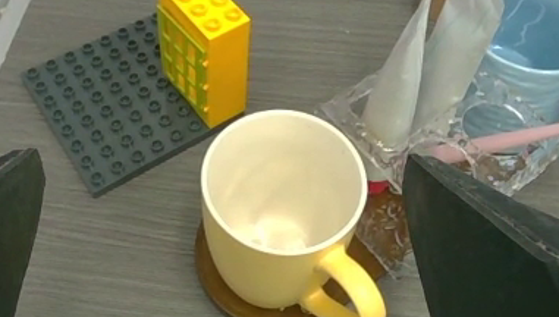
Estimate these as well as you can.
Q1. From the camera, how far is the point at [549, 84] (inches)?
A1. about 15.3 inches

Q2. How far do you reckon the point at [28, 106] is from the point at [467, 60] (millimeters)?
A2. about 322 millimeters

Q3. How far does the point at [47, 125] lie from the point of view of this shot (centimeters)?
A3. about 46.6 centimeters

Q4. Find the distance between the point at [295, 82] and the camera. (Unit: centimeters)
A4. about 50.7 centimeters

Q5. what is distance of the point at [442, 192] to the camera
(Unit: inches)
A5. about 4.9 inches

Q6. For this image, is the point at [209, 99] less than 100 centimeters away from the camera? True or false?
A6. true

